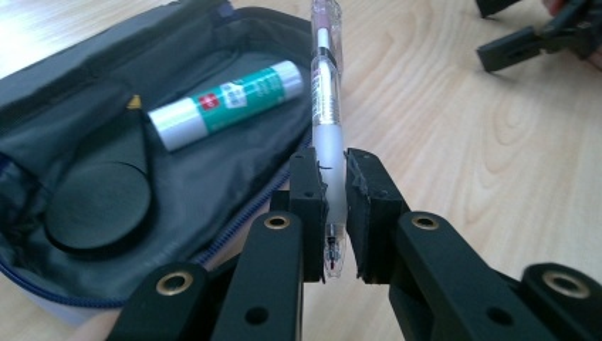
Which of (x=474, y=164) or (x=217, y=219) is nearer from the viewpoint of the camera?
(x=217, y=219)

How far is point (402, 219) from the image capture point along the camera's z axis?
0.238ft

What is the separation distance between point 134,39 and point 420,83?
0.210m

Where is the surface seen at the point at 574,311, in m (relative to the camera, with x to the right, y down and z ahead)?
(0.045, 0.023, 0.051)

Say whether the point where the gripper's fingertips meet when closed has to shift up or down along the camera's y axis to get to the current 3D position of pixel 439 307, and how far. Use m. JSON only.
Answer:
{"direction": "down", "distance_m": 0.017}

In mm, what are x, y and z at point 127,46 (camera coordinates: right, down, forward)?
(-104, -75, 183)

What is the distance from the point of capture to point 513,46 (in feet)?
0.782

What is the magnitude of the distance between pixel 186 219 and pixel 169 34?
12.4 centimetres

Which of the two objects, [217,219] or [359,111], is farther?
[359,111]

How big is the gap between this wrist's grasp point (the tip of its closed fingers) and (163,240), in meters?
0.090

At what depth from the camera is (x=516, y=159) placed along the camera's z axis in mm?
208

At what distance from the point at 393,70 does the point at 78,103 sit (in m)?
0.227

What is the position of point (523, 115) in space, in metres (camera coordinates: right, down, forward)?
(0.170, -0.042, 0.234)

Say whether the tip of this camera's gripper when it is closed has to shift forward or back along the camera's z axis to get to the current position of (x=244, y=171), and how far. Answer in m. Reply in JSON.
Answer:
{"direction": "forward", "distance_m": 0.063}

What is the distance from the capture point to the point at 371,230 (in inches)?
3.02

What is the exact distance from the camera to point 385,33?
0.959 ft

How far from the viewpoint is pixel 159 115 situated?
17.6 cm

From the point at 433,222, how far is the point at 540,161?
0.191m

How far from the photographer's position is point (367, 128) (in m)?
0.219

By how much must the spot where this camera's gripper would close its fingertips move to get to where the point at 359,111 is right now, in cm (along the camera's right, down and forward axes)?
(3.4, -5.1, 11.5)

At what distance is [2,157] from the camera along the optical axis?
0.500 ft

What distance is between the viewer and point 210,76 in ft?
0.748

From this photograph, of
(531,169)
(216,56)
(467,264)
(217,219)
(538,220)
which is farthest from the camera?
(216,56)

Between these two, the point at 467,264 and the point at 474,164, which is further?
the point at 474,164

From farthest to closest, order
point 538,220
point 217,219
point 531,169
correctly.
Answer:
point 531,169
point 538,220
point 217,219

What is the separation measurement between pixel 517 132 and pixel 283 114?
0.171 meters

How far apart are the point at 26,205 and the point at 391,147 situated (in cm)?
21.2
